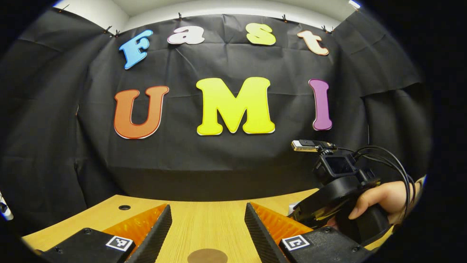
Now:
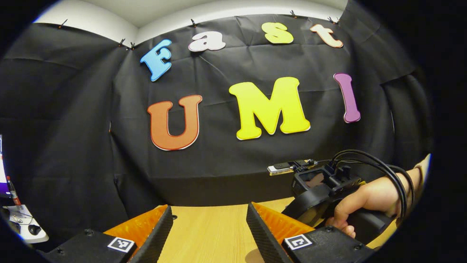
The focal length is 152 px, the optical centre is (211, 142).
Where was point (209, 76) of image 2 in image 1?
[180, 69]
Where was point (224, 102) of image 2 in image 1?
[189, 95]
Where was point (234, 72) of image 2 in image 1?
[205, 67]
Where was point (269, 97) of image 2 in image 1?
[235, 95]
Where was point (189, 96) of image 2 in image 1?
[156, 86]
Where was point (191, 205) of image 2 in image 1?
[146, 197]
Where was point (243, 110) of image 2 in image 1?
[207, 105]
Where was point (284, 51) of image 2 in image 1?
[262, 52]
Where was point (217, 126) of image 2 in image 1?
[179, 119]
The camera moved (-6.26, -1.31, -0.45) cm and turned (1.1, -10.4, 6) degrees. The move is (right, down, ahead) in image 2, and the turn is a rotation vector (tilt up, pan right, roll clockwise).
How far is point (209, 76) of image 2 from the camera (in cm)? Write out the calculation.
Same point in image 1: (180, 69)
Lens distortion: too large to triangulate
Depth by eye ≈ 71.0 cm
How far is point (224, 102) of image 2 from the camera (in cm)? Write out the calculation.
Same point in image 1: (189, 95)
Lens distortion: too large to triangulate
Depth by eye ≈ 67.9 cm
